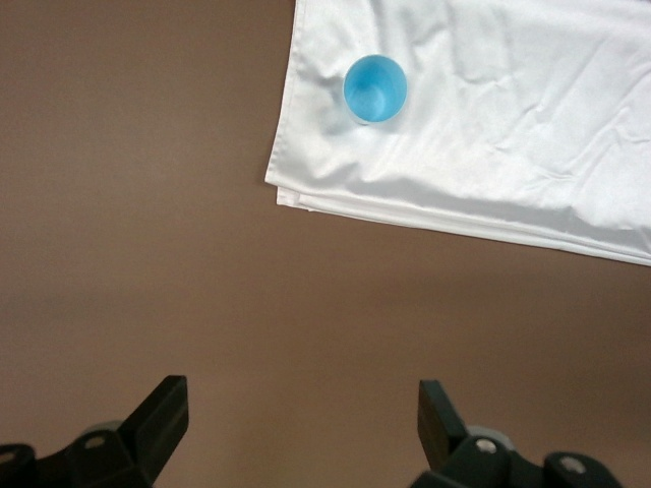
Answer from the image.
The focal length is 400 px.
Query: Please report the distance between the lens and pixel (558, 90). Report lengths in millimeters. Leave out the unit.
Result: 542
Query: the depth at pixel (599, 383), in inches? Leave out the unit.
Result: 24.2
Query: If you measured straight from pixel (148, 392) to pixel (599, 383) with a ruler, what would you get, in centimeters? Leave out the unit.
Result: 69.8
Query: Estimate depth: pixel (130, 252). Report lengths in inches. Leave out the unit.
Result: 21.7
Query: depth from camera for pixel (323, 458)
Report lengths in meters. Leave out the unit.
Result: 0.614
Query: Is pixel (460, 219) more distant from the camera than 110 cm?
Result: nope
